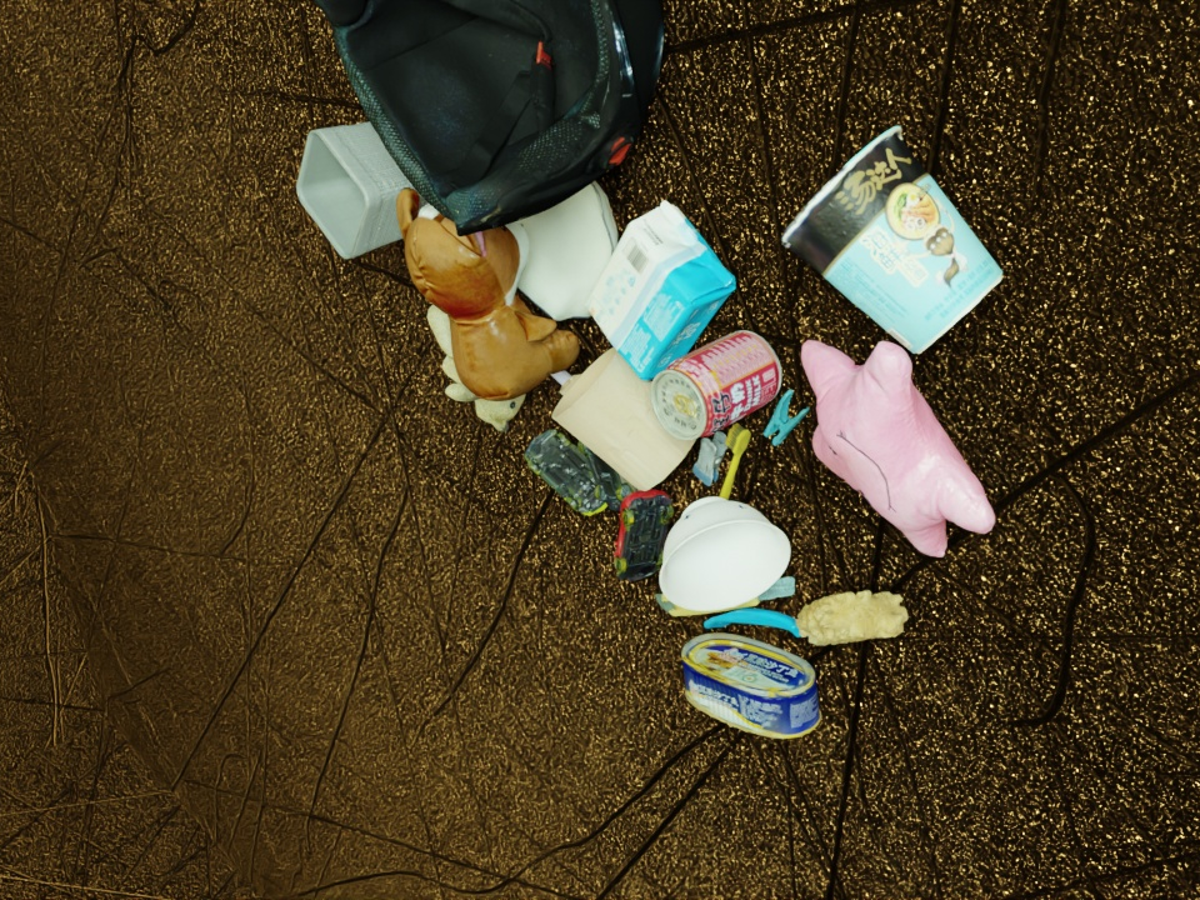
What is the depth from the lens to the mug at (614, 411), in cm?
102.7
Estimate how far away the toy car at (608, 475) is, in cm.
111.4
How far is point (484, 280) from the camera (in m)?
0.95
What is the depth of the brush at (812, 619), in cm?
100.9
